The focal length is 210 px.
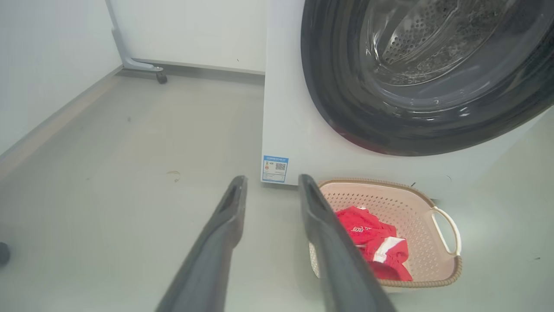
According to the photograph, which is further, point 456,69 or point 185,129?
point 185,129

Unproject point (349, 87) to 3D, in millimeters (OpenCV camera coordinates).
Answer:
(131, -143, 388)

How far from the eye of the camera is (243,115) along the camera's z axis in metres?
0.942

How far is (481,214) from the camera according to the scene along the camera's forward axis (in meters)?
0.680

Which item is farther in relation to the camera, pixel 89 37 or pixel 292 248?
pixel 89 37

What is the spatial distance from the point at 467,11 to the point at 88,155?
1.055 metres

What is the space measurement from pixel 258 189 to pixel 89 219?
464 millimetres

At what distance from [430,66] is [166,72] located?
122.3cm

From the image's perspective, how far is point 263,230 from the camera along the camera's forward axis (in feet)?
1.894

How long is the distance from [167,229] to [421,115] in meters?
0.649

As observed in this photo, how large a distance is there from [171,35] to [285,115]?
876 millimetres

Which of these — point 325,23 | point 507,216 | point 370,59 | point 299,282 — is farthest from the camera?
point 507,216

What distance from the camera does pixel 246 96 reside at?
1057 mm

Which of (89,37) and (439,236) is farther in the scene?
(89,37)

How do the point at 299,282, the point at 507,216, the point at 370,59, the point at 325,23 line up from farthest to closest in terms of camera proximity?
1. the point at 507,216
2. the point at 299,282
3. the point at 370,59
4. the point at 325,23

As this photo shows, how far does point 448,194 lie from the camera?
637 millimetres

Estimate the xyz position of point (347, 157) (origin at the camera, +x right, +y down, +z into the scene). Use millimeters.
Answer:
(178, -21, 548)

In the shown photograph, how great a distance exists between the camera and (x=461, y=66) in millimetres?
374

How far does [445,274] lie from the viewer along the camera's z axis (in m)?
0.405

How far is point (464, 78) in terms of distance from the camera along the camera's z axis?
0.373 metres

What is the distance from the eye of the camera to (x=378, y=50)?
0.388 m

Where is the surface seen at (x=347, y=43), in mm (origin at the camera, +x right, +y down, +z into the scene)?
(113, -197, 340)

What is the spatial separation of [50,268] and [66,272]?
0.044m
